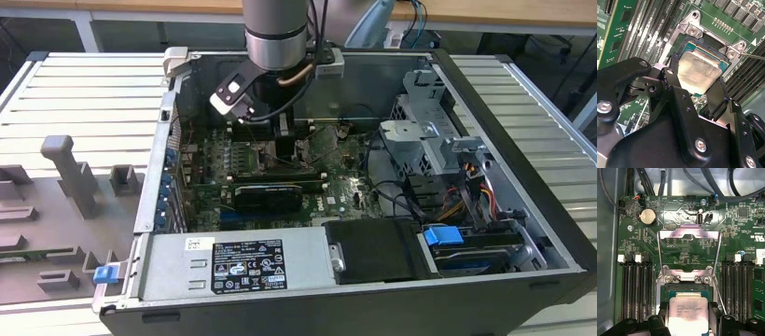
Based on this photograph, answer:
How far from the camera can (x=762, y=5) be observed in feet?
0.41

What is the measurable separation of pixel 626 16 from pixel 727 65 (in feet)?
0.34

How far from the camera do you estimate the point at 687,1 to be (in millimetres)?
127

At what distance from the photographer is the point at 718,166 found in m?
0.07

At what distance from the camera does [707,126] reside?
0.08 m

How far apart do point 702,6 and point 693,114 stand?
0.10m

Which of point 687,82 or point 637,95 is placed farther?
point 687,82

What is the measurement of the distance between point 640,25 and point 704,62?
2.75 inches

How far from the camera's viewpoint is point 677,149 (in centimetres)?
6.3

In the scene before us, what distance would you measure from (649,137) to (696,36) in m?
0.11

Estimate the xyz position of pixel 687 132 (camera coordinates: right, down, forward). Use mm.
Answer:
(3, 21, 64)

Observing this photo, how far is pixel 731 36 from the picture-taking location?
0.468 feet

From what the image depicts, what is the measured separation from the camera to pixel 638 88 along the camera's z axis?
10.1 cm

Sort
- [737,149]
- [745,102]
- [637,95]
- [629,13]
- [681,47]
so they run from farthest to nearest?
[745,102] → [681,47] → [629,13] → [637,95] → [737,149]

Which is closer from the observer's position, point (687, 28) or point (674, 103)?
point (674, 103)

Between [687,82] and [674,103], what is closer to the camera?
[674,103]

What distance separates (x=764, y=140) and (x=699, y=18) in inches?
4.39

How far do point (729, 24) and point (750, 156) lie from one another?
0.371 feet

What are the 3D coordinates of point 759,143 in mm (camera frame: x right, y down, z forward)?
(53, 40, 97)

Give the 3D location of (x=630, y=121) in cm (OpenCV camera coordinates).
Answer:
(-7.6, 5.7, 22.5)

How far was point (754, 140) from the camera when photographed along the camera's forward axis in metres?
0.10

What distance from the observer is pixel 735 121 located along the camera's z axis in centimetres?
9.2

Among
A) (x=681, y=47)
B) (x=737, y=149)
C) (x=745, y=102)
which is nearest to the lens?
(x=737, y=149)
